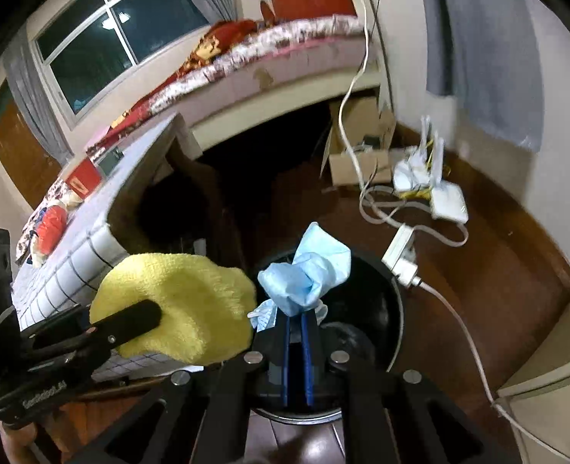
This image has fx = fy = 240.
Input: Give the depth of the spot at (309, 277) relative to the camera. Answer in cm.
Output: 10.7
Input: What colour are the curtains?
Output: Grey
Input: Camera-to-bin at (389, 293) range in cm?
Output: 26.0
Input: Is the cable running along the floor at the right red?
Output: No, it's white.
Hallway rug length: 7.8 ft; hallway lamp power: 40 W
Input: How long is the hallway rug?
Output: The hallway rug is 7.8 ft long.
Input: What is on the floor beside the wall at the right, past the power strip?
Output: It is a white device with upright antennas, like a router.
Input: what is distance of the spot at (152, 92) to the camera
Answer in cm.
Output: 128.6
